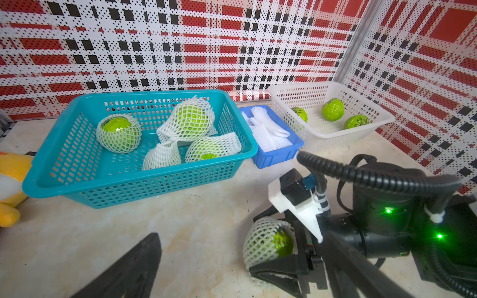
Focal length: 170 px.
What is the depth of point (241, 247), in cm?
30.0
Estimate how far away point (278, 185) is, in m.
0.213
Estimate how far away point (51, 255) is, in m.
0.256
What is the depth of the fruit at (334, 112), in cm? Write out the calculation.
Physical span: about 7.1 cm
Opposite edges: (327, 102), (339, 118)
Span in pixels = sqrt((339 - 327)^2 + (118 - 102)^2) = 20 px
Depth = focal length * physical span / span in pixels = 170 * 7.1 / 20 = 60.4 cm
